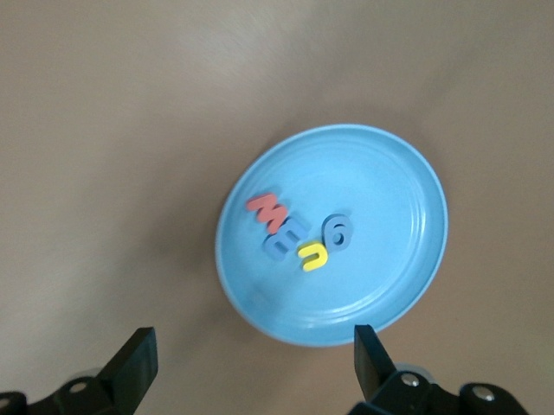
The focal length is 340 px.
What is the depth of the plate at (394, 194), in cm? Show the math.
Actual span ≈ 19.7 cm
Edges: (220, 279), (442, 190)
Apparent span = √((442 - 220)² + (279 - 190)²) = 239 px
Depth = focal length · actual span / apparent span = 340 · 19.7 / 239 = 28.0 cm
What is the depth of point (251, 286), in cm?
29.2
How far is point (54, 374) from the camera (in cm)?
30.2
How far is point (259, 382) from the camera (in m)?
0.337
